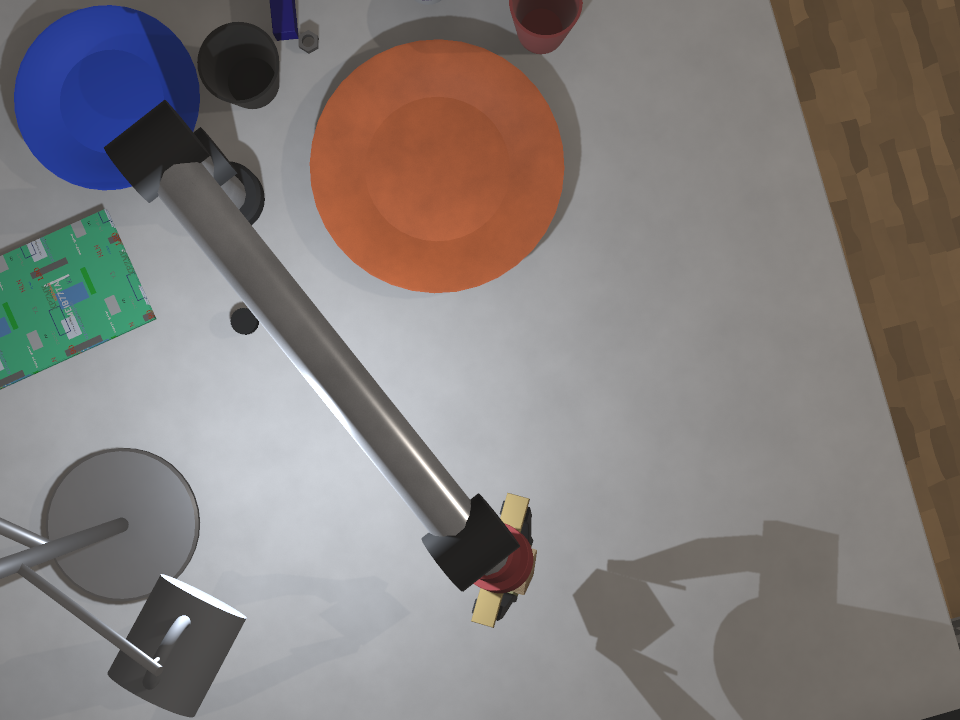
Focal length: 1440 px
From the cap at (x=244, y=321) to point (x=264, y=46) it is 0.3 metres.
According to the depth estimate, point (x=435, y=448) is 1.5 metres from the camera.
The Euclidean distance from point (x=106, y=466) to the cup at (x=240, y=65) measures 0.4 metres.
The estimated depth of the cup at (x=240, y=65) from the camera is 1.5 metres.
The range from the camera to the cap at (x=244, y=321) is 1.4 metres.
